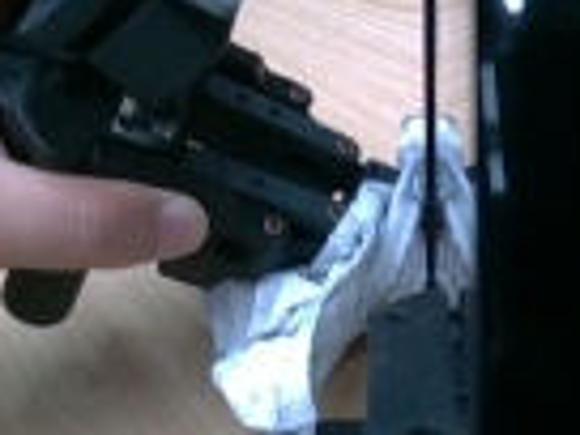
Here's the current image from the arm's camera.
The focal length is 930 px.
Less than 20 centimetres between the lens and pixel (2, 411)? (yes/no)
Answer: No.
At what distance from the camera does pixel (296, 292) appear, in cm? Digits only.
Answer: 25.2
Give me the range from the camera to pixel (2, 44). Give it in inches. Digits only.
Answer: 9.4
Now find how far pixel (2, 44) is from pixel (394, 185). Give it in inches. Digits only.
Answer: 4.3
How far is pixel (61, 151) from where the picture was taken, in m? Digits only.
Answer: 0.232
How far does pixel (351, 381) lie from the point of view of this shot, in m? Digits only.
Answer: 0.288
